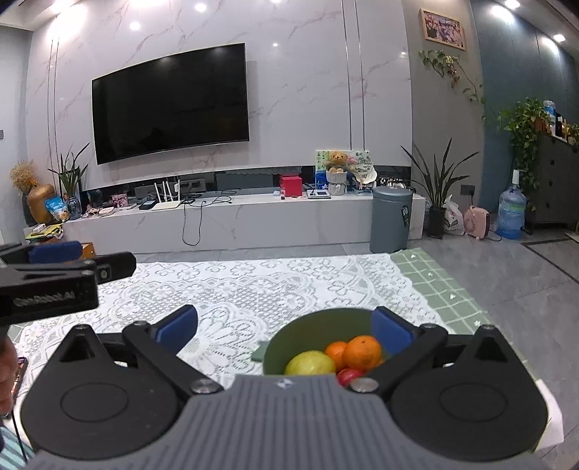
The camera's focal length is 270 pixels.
- What is the direct line distance between the point at (269, 312) and the yellow-green fruit at (309, 363)? Tell me briefly.
- About 0.21 m.
- The wall television at (169, 105) is how far from the camera? Tell me briefly.
- About 1.56 m.
- Is the green checked mat at (445, 285) nearer the camera than the grey bin at (392, 218), or is it the reverse? Tell me briefly.
- That would be the green checked mat.
- Is the yellow-green fruit at (309, 363) more than 0.63 m from where the picture was taken?
- No
- I want the depth gap: how far behind the point at (330, 265) is the point at (476, 48)? Tell me briefly.
- 0.78 m.
- Next, the distance between the long white shelf at (231, 216) and the grey bin at (392, 218). Tell me briefly.
- They're about 0.99 m apart.
